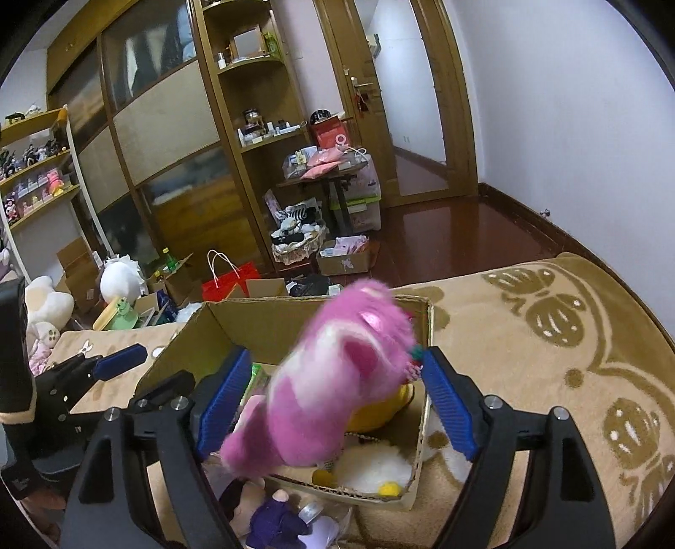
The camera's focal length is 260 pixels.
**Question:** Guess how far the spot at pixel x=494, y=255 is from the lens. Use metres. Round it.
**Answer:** Around 1.17 metres.

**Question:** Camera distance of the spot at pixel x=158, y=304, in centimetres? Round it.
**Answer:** Around 91 centimetres.

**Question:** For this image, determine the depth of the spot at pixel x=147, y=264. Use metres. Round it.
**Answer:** Around 1.49 metres.

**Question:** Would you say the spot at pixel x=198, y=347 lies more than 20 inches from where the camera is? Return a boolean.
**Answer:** False

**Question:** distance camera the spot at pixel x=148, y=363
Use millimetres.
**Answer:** Around 370 millimetres.

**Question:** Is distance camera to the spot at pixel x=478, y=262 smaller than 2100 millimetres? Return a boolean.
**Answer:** True

